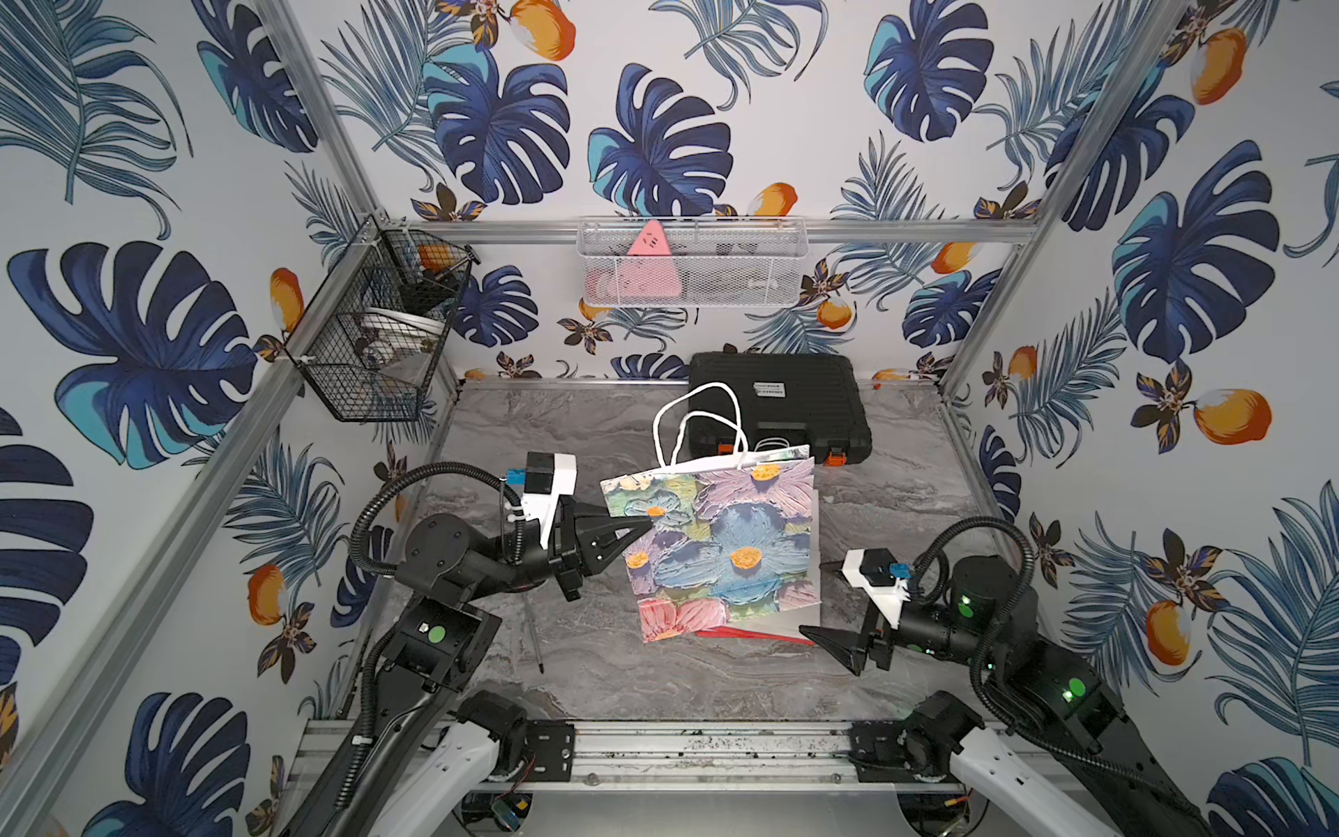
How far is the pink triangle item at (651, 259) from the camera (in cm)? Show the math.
True size ≈ 13.3 cm
Endpoints: (651, 220), (651, 298)
Apparent size = 298 − 220 = 78 px
Focal length ≈ 520 px
Distance from the camera = focal length × true size ÷ apparent size = 520 × 13.3 ÷ 78 = 88.7 cm
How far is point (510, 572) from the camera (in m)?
0.517
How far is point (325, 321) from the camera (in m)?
0.771
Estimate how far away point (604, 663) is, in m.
0.847
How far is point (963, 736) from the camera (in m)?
0.645
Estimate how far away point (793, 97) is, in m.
0.794
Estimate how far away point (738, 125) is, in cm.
82.1
